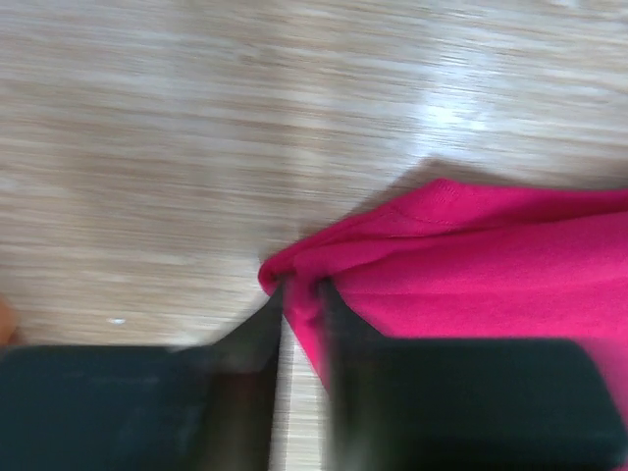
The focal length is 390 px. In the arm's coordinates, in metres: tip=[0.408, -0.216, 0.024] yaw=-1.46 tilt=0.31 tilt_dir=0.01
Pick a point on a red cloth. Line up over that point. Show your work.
Red cloth: pixel (454, 259)
Where the gripper would land: (305, 269)
Error right in the picture ~ 0.053 m
Error up in the picture ~ 0.016 m
Picture right, in the arm's axes = (cos(yaw), sin(yaw)) = (cos(-1.46), sin(-1.46)) = (0.111, -0.994)
Picture up, in the arm's axes = (-sin(yaw), cos(yaw)) = (0.994, 0.111)
Move = error right * picture right + error up * picture up = 0.053 * (0.111, -0.994) + 0.016 * (0.994, 0.111) = (0.022, -0.051) m
Goal = tip + move = (0.408, -0.216) + (0.022, -0.051) = (0.430, -0.267) m
Distance to move = sqrt(0.022**2 + (-0.051)**2) = 0.056 m
Lined up before the move (within 0.02 m)? 0.056 >= 0.02, so no
